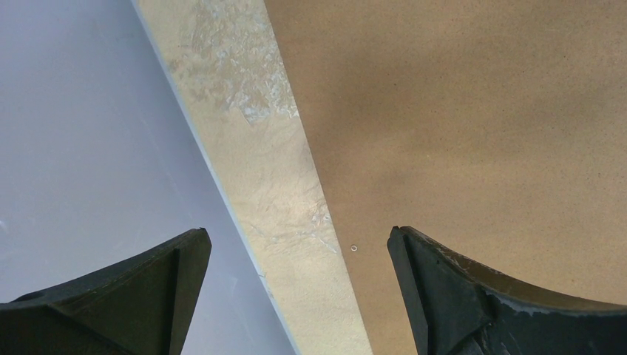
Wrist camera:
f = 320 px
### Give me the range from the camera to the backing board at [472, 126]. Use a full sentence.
The camera sees the backing board at [472, 126] at a depth of 6.9 in.

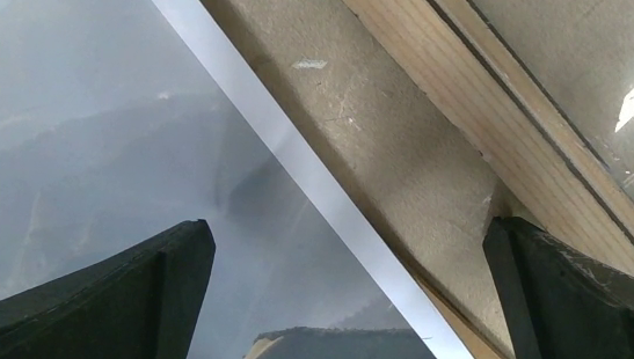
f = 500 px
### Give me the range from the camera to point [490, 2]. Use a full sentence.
The camera sees point [490, 2] at a depth of 4.6 in.

